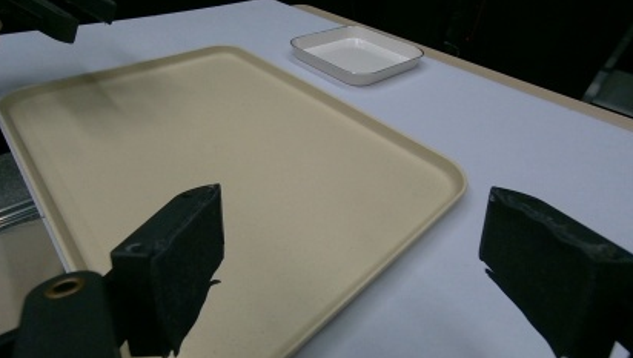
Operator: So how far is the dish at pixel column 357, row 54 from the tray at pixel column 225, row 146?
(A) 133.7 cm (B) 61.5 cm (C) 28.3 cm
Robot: C
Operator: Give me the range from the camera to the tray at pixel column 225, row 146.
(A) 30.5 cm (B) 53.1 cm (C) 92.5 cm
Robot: A
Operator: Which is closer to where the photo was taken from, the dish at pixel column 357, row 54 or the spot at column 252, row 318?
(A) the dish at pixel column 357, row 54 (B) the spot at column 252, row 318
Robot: B
